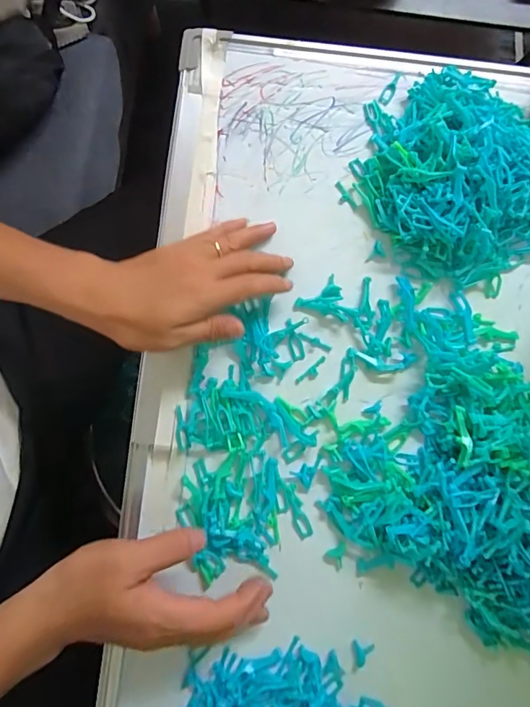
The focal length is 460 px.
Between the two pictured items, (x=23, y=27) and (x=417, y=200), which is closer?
(x=417, y=200)

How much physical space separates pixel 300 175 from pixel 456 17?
14.70 inches

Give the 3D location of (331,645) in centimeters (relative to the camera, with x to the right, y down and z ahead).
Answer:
(5.3, 23.0, 47.4)

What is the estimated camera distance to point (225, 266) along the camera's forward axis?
39.5 cm

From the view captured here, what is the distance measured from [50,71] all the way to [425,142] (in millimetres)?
518

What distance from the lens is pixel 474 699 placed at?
49.6 cm

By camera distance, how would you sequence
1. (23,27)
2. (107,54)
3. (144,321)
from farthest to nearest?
(107,54) > (23,27) > (144,321)

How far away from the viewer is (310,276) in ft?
1.453

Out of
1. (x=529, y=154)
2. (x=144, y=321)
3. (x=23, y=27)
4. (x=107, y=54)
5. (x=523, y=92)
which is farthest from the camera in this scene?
(x=107, y=54)

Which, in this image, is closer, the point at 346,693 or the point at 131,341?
the point at 131,341

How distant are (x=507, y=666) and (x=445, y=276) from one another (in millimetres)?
337

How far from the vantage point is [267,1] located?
558 millimetres

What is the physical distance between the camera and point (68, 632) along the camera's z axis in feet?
1.235

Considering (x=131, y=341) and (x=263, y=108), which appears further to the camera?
(x=263, y=108)

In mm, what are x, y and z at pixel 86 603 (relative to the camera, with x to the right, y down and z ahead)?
(-129, 163, 374)

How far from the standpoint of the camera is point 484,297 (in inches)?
18.48

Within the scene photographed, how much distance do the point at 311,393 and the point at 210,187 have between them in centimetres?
22.0

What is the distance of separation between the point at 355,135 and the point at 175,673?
20.11 inches

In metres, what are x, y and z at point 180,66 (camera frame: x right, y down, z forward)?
(-0.087, -0.300, 0.407)

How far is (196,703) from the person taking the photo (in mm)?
465

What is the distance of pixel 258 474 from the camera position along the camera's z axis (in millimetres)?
455

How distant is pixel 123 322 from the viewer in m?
0.363

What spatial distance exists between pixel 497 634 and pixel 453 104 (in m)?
0.474
